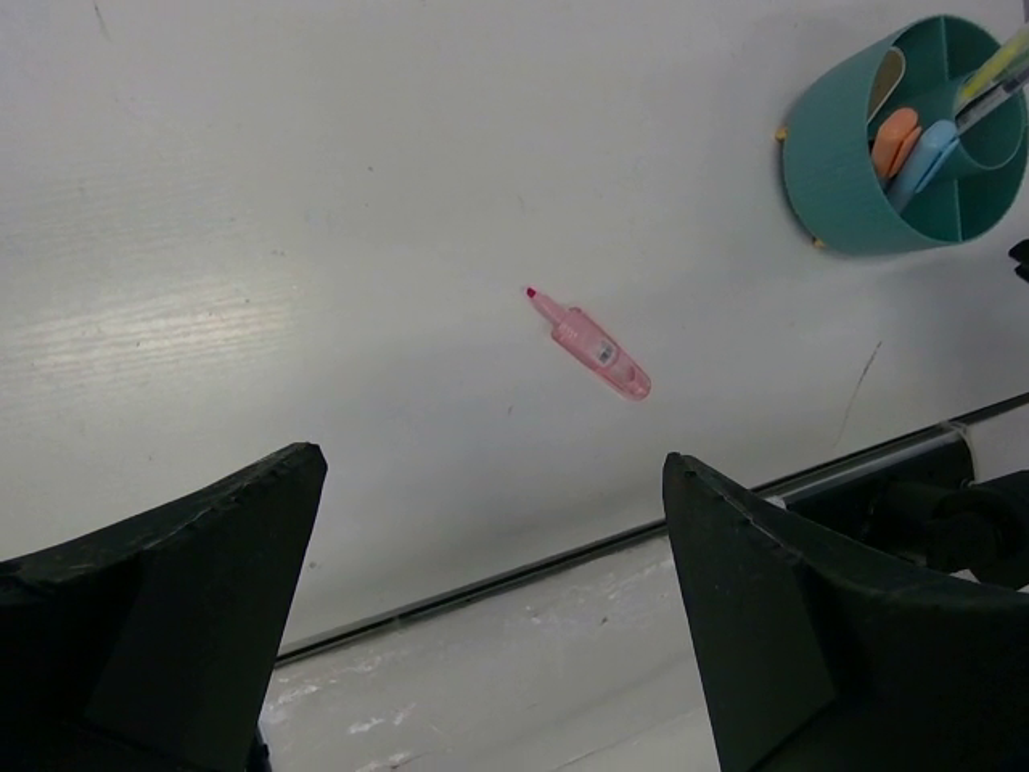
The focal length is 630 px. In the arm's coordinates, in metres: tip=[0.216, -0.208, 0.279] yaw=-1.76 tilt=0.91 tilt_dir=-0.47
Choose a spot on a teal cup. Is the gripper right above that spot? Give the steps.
Teal cup: at (833, 188)
Where the gripper would land: (364, 408)
Offset right in the picture ≈ 0.306 m
Offset up in the picture ≈ 0.151 m
Picture right, in the arm's axes = (cos(yaw), sin(yaw)) = (cos(-1.76), sin(-1.76)) = (-0.188, -0.982)
Picture up, in the arm's axes = (-sin(yaw), cos(yaw)) = (0.982, -0.188)
Move = offset right * picture right + offset up * picture up = 0.306 * (-0.188, -0.982) + 0.151 * (0.982, -0.188) = (0.091, -0.329) m
Goal = tip + move = (0.216, -0.208) + (0.091, -0.329) = (0.307, -0.537) m
Distance to move = sqrt(0.091^2 + (-0.329)^2) = 0.341 m
Lined up (within 0.02 m)? 0.341 >= 0.02, so no
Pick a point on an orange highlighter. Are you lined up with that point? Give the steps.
Orange highlighter: at (897, 132)
Where the gripper would land: (364, 408)
Offset right in the picture ≈ 0.299 m
Offset up in the picture ≈ 0.169 m
Picture right, in the arm's axes = (cos(yaw), sin(yaw)) = (cos(-1.76), sin(-1.76)) = (-0.188, -0.982)
Picture up, in the arm's axes = (-sin(yaw), cos(yaw)) = (0.982, -0.188)
Move = offset right * picture right + offset up * picture up = 0.299 * (-0.188, -0.982) + 0.169 * (0.982, -0.188) = (0.110, -0.325) m
Goal = tip + move = (0.216, -0.208) + (0.110, -0.325) = (0.326, -0.533) m
Distance to move = sqrt(0.110^2 + (-0.325)^2) = 0.343 m
Lined up (within 0.02 m)? 0.343 >= 0.02, so no
